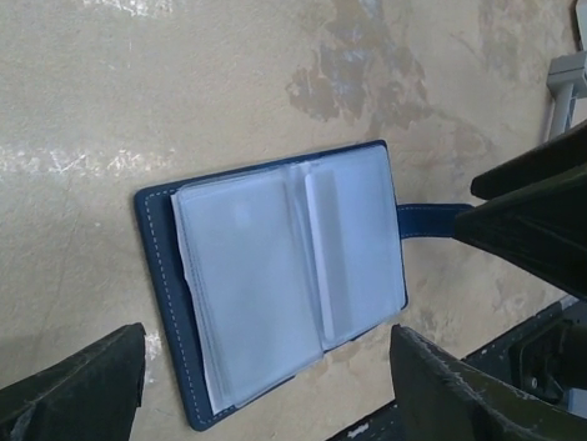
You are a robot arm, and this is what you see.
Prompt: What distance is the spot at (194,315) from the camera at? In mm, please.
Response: 196 mm

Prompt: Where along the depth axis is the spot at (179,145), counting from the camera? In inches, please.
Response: 7.8 in

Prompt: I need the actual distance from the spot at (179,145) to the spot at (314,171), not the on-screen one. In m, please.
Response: 0.069 m

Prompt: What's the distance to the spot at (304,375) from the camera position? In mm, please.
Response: 247 mm

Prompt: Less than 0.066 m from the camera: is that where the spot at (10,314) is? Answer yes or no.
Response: No

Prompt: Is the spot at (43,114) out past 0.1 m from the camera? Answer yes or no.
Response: Yes

